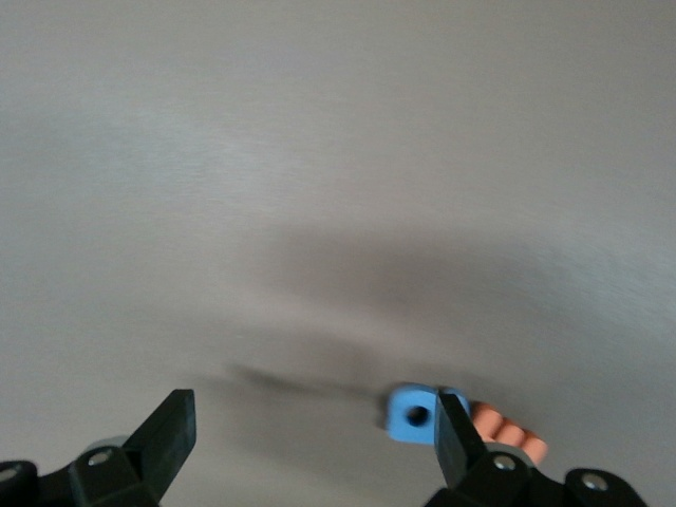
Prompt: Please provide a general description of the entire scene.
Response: The photo shows a plain, greyish surface with soft shadows across it, most of which is empty. Two black gripper fingers with metal screws enter from the bottom edge. Near the right finger lie a light blue piece with a dark round hole and an orange, ridged piece, both partly hidden by the finger.

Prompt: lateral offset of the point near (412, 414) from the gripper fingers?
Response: 0.042 m right

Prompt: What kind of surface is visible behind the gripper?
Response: A plain, greyish, smooth surface

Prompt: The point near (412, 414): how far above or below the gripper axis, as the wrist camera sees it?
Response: 0.009 m down

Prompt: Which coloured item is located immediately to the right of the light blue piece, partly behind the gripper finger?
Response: An orange, ridged piece

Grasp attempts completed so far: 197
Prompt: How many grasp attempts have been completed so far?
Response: A total of 197 grasp attempts have been completed so far.

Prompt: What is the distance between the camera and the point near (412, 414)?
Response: approx. 0.182 m

